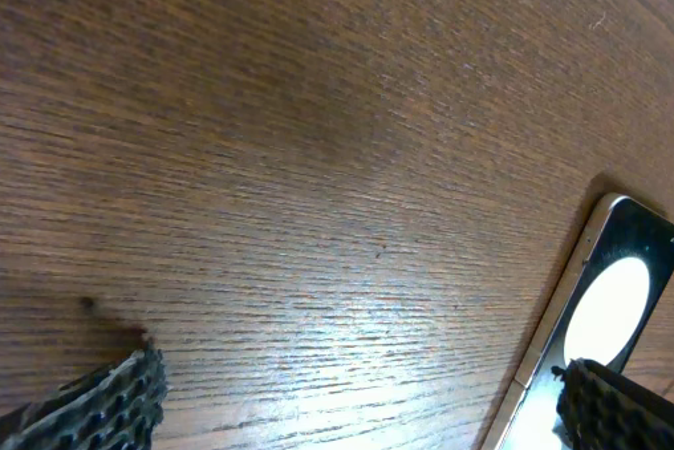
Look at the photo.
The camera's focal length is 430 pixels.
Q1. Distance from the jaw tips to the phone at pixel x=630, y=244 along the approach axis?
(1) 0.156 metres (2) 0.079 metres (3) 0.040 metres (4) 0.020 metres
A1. 2

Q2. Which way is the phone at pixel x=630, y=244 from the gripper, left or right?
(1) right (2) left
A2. 1

